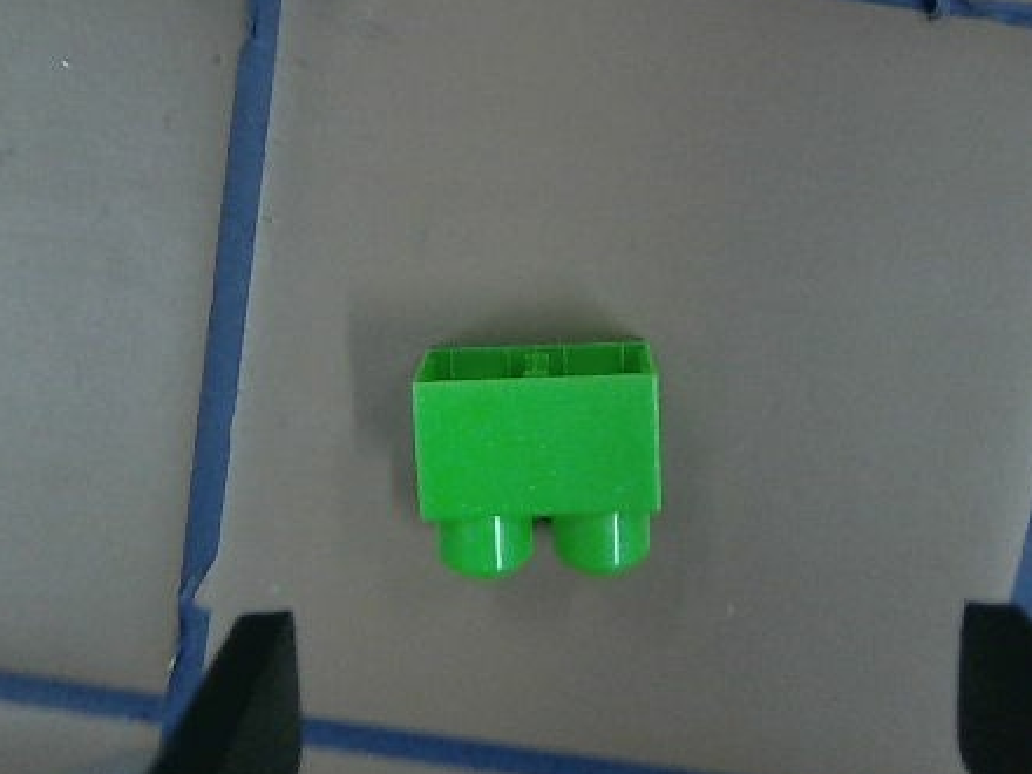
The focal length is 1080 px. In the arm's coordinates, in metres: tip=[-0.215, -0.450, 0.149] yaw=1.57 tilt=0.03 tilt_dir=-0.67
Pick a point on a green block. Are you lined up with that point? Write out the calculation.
Green block: pixel (540, 430)
Where the gripper would land: (601, 417)
Gap right in the image ≈ -0.015 m
Gap up in the image ≈ -0.003 m
Image right, in the arm's axes = (cos(yaw), sin(yaw)) = (cos(1.57), sin(1.57)) = (0.001, 1.000)
Image up, in the arm's axes = (-sin(yaw), cos(yaw)) = (-1.000, 0.001)
Move = gap right × image right + gap up × image up = -0.015 × (0.001, 1.000) + (-0.003) × (-1.000, 0.001) = (0.003, -0.015) m
New position = tip + move = (-0.215, -0.450) + (0.003, -0.015) = (-0.212, -0.465) m
Length of the move = √(0.003² + (-0.015)²) = 0.015 m
Lined up (within 0.02 m)? 0.015 < 0.02, so yes
